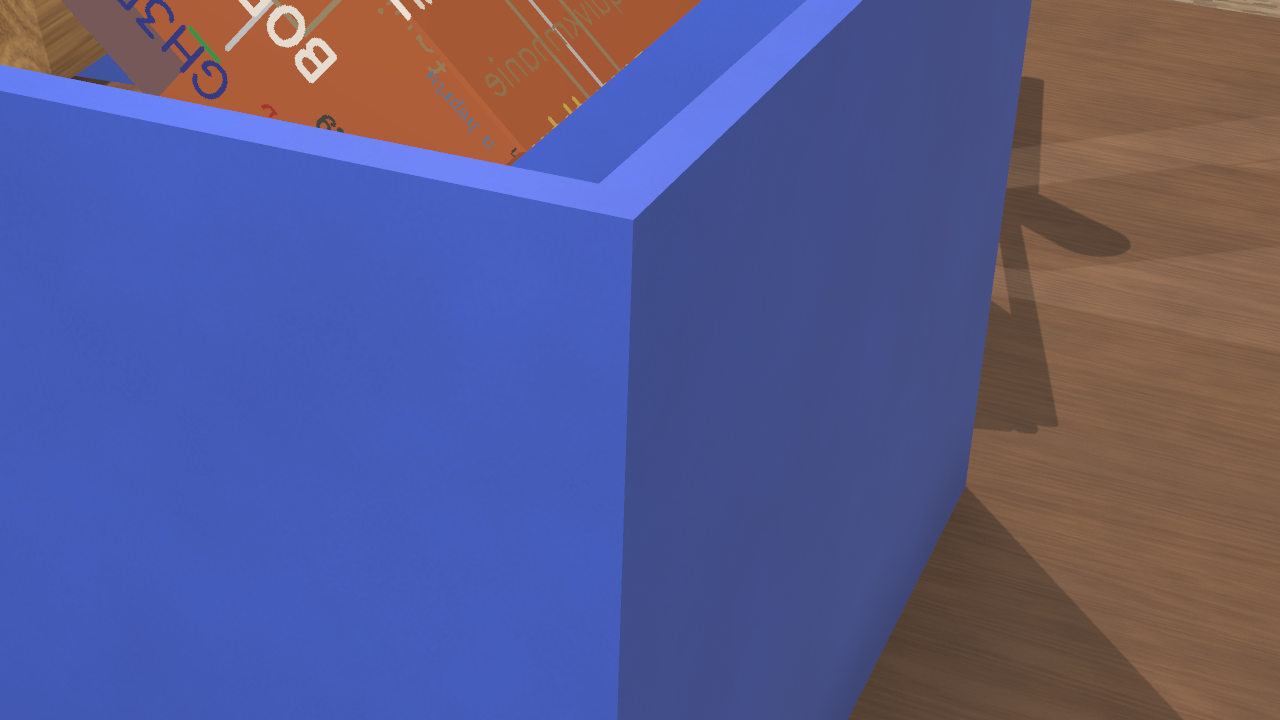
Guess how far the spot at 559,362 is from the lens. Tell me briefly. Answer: The distance between the lens and the spot at 559,362 is 290 mm.
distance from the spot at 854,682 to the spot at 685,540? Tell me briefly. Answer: Straight-line distance, the spot at 854,682 to the spot at 685,540: 196 mm.
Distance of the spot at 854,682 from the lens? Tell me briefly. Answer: The spot at 854,682 sits 514 mm from the camera.
